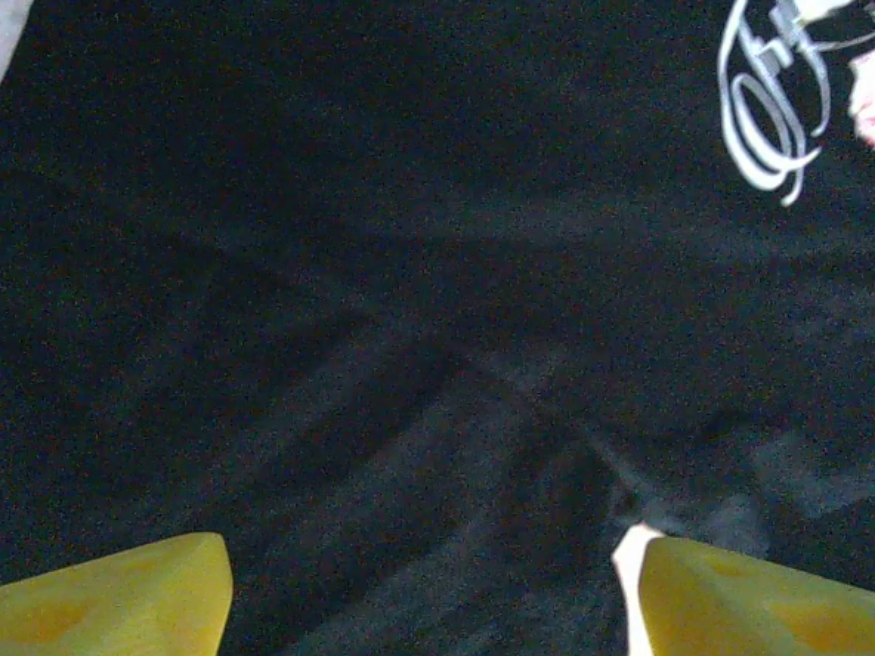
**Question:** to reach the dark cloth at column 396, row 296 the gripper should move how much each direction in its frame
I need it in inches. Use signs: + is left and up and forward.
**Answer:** [0.5, 0.3, 3.9]

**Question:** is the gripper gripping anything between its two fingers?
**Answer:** no, they're wide apart

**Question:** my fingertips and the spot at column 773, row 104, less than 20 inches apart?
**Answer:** yes

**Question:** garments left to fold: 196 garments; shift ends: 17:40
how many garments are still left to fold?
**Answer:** there are 196 garments left to fold.

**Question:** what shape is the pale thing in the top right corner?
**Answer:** thin curved loops

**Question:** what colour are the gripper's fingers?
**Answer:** the gripper's fingers are yellow.

